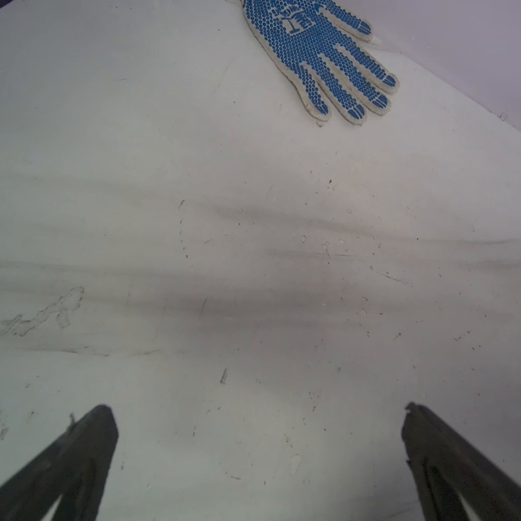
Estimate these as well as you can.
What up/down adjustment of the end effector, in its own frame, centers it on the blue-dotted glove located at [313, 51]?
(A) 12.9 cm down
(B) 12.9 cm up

(B)

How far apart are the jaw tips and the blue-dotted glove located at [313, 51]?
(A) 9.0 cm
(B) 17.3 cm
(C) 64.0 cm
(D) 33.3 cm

(D)

